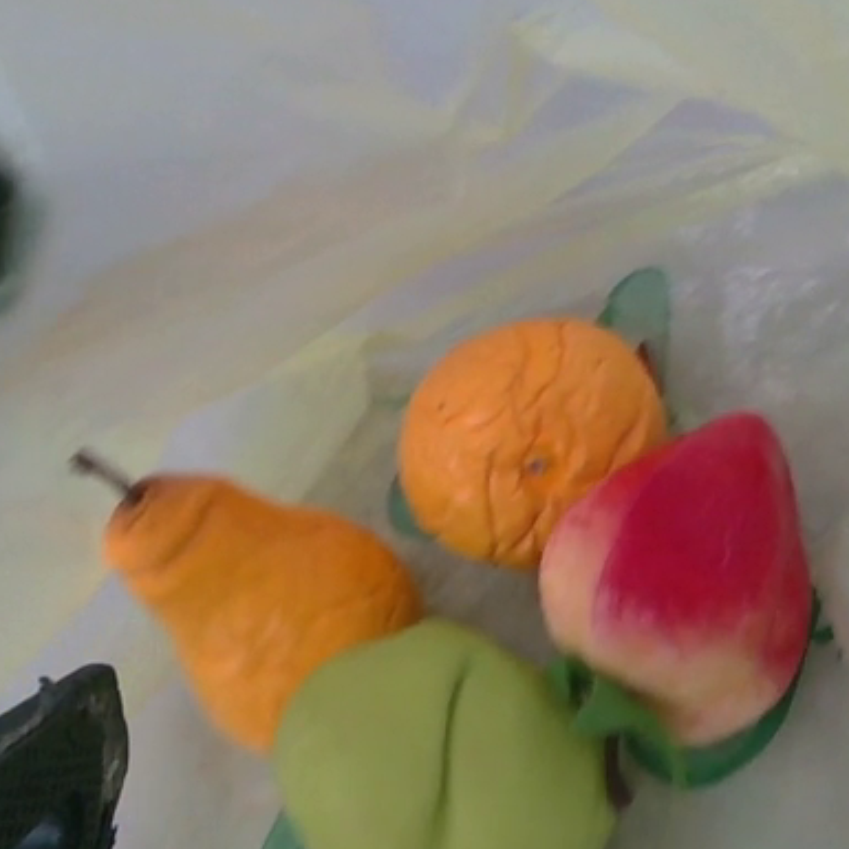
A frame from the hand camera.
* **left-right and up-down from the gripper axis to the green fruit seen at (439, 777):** 1.1 centimeters to the left, 5.7 centimeters down
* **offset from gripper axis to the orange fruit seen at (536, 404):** 0.9 centimeters to the right, 2.7 centimeters down
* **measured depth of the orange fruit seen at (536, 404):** 22.2 centimeters
